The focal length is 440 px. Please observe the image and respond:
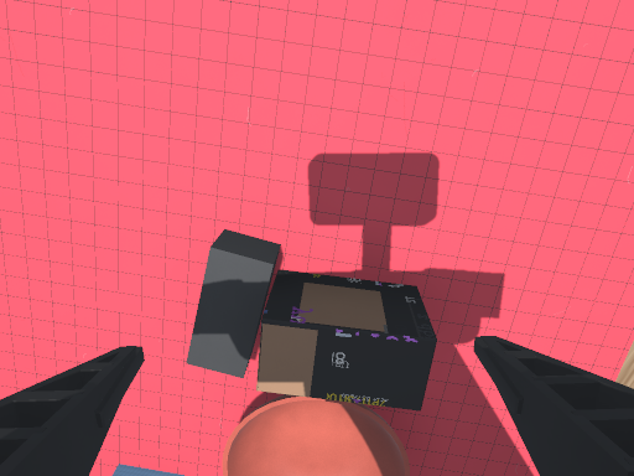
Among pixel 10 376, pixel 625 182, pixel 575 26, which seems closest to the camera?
pixel 575 26

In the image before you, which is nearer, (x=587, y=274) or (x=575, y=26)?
(x=575, y=26)

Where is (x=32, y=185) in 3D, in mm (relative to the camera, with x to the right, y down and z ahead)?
(-157, -29, 244)

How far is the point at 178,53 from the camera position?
0.716 ft

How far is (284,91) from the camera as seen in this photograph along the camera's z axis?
0.222m

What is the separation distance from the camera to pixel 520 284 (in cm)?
24.9

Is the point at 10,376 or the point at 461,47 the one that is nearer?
the point at 461,47

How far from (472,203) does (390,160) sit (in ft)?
0.164

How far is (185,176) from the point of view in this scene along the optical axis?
0.782 ft

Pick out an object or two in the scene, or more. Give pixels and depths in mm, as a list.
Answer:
- bowl (313, 441): 288 mm
- block (232, 303): 229 mm
- box (346, 341): 201 mm

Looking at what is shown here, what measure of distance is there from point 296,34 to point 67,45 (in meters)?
0.114

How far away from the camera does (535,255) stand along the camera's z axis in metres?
0.243

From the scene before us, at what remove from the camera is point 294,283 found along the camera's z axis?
0.238 m

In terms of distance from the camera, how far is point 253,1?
0.686ft

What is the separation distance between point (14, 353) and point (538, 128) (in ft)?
1.102

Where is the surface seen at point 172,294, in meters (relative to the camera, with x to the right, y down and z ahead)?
(-0.086, 0.033, 0.262)

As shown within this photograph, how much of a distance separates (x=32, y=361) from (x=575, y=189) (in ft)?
1.108

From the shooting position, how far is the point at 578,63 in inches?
8.30
